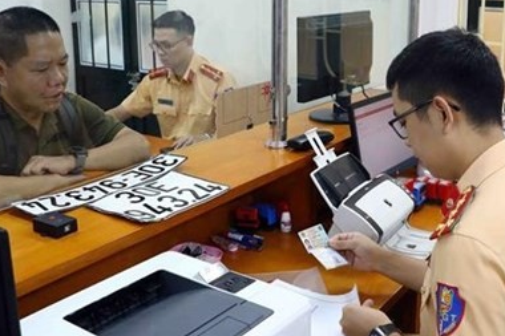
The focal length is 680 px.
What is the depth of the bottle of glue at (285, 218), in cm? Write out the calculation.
Edge pixels: (285, 203), (285, 233)
Actual size ≈ 9.7 cm
Size in pixels = 233 − 203 = 30 px
Distance = focal length × actual size ÷ size in pixels = 680 × 9.7 ÷ 30 = 219.9 cm
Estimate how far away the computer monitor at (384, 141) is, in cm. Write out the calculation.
Edge pixels: (363, 99), (394, 176)
Actual size ≈ 27.9 cm
Size in pixels = √((394 − 363)² + (176 − 99)²) = 83 px
Distance = focal length × actual size ÷ size in pixels = 680 × 27.9 ÷ 83 = 228.6 cm
